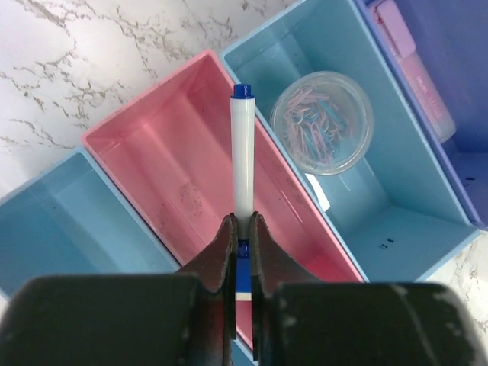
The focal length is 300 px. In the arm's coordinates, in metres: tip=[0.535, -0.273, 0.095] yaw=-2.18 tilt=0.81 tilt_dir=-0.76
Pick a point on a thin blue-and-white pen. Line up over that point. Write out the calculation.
Thin blue-and-white pen: pixel (243, 152)
Going straight down, the gripper lands at: (244, 221)
Offset right in the picture ~ -0.004 m
Offset up in the picture ~ 0.034 m
Picture right, in the arm's axes = (cos(yaw), sin(yaw)) = (cos(-2.18), sin(-2.18)) = (-0.572, -0.820)
Picture up, in the arm's axes = (-sin(yaw), cos(yaw)) = (0.820, -0.572)
Move = offset right * picture right + offset up * picture up = -0.004 * (-0.572, -0.820) + 0.034 * (0.820, -0.572) = (0.030, -0.016) m
Target = tip + move = (0.535, -0.273) + (0.030, -0.016) = (0.565, -0.289) m
Distance to move = sqrt(0.030**2 + (-0.016)**2) = 0.034 m
Lined up to begin with (within 0.02 m)? 0.034 >= 0.02, so no
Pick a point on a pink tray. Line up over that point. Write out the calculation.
Pink tray: pixel (168, 175)
Going straight down, the gripper lands at: (244, 221)
Offset right in the picture ~ -0.045 m
Offset up in the picture ~ 0.020 m
Picture right, in the arm's axes = (cos(yaw), sin(yaw)) = (cos(-2.18), sin(-2.18)) = (-0.572, -0.820)
Picture up, in the arm's axes = (-sin(yaw), cos(yaw)) = (0.820, -0.572)
Move = offset right * picture right + offset up * picture up = -0.045 * (-0.572, -0.820) + 0.020 * (0.820, -0.572) = (0.042, 0.025) m
Target = tip + move = (0.535, -0.273) + (0.042, 0.025) = (0.577, -0.248) m
Distance to move = sqrt(0.042**2 + 0.025**2) = 0.049 m
Lined up to begin with (within 0.02 m)? 0.049 >= 0.02, so no
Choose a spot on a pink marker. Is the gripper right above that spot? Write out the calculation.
Pink marker: pixel (415, 65)
Going straight down, the gripper lands at: (244, 221)
Offset right in the picture ~ 0.135 m
Offset up in the picture ~ 0.099 m
Picture right, in the arm's axes = (cos(yaw), sin(yaw)) = (cos(-2.18), sin(-2.18)) = (-0.572, -0.820)
Picture up, in the arm's axes = (-sin(yaw), cos(yaw)) = (0.820, -0.572)
Move = offset right * picture right + offset up * picture up = 0.135 * (-0.572, -0.820) + 0.099 * (0.820, -0.572) = (0.004, -0.167) m
Target = tip + move = (0.535, -0.273) + (0.004, -0.167) = (0.539, -0.440) m
Distance to move = sqrt(0.004**2 + (-0.167)**2) = 0.167 m
Lined up (within 0.02 m)? 0.167 >= 0.02, so no
